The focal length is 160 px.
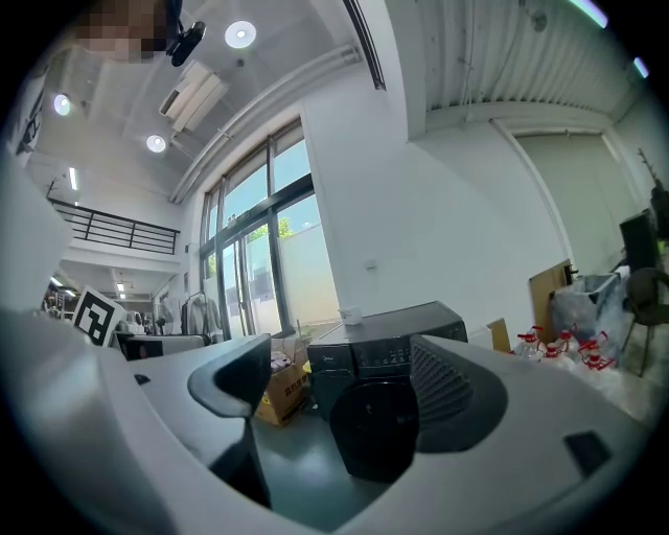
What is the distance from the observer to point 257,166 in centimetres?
308.6

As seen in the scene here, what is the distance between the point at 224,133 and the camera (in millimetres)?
2757

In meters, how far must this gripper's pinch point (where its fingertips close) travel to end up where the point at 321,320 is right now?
1.986

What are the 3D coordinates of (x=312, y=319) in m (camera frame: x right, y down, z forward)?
(-0.331, 0.765, 2.008)

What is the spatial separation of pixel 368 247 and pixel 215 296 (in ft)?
11.694

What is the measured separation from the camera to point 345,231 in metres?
1.573

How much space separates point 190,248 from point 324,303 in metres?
4.208

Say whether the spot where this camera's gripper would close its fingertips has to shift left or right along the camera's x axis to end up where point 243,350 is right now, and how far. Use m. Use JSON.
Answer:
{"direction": "left", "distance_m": 0.036}

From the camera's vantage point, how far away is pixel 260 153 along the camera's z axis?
3.149 m

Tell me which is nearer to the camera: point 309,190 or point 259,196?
point 309,190

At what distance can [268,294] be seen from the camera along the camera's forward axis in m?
2.366

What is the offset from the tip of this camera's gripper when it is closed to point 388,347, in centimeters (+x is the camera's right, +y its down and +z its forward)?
(18.0, 23.7, 37.4)

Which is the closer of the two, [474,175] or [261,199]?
[474,175]

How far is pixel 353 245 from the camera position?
59.89 inches

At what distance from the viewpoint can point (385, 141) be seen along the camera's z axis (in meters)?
1.505

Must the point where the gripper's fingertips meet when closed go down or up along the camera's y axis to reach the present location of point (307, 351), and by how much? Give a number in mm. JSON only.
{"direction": "down", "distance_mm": 325}

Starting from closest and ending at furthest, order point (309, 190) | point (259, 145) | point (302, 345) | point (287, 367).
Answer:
point (287, 367) → point (302, 345) → point (309, 190) → point (259, 145)

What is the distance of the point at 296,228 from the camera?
7.567 ft

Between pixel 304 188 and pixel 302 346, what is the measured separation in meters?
2.094

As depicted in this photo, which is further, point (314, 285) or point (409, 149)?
point (314, 285)

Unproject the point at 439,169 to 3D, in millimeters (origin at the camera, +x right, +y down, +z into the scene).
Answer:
(1008, -904, 1265)

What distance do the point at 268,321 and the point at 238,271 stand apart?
1.168 meters

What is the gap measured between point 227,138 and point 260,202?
8.594 ft

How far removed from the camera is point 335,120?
1829 millimetres

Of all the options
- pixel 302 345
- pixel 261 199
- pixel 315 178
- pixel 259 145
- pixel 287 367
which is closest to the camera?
pixel 287 367

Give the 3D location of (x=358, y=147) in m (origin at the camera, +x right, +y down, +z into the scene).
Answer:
(0.249, -1.350, 1.628)

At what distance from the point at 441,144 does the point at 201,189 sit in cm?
601.5
